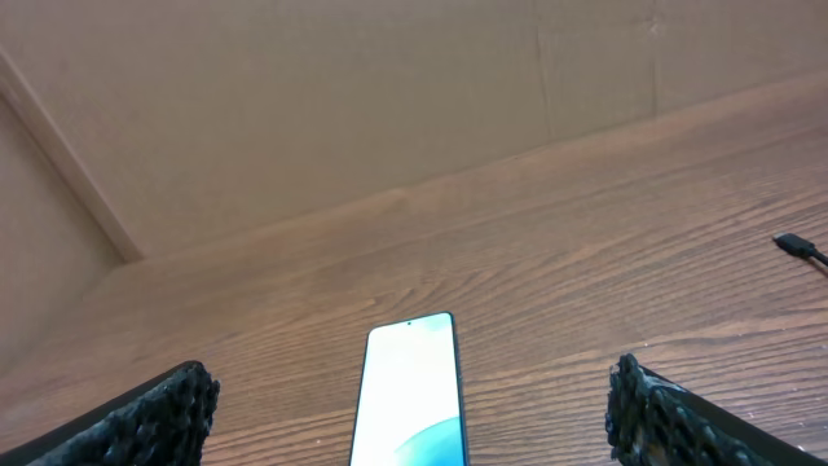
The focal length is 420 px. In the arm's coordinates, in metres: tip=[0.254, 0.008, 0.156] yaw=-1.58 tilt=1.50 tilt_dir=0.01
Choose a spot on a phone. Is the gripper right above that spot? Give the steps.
Phone: at (413, 391)
Spot straight below the gripper: below the image
Gap right in the image ≈ -0.044 m
Gap up in the image ≈ 0.135 m
Image right, in the arm's axes = (cos(yaw), sin(yaw)) = (cos(-1.58), sin(-1.58)) = (-0.009, -1.000)
Image up, in the arm's axes = (-sin(yaw), cos(yaw)) = (1.000, -0.009)
Move = gap right · image right + gap up · image up = -0.044 · (-0.009, -1.000) + 0.135 · (1.000, -0.009) = (0.135, 0.043) m
Target = tip + move = (0.254, 0.008) + (0.135, 0.043) = (0.389, 0.051) m
Distance to move = √(0.135² + 0.043²) = 0.142 m
Lined up (within 0.02 m)? 0.142 ≥ 0.02, so no
